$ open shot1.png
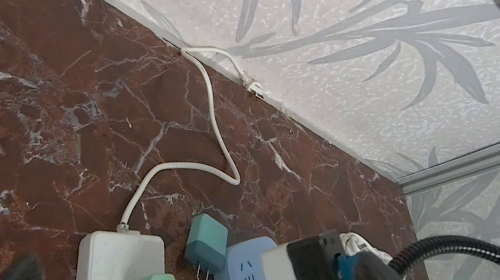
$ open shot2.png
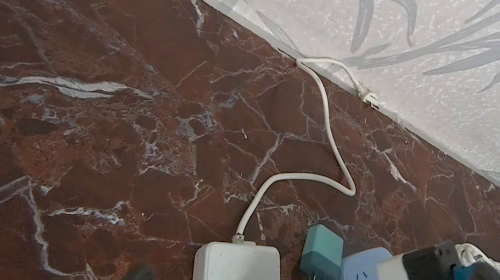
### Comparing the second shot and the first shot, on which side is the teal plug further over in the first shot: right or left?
Left.

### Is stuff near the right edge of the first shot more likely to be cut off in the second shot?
Yes.

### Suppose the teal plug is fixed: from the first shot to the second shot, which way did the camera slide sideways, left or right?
Left.

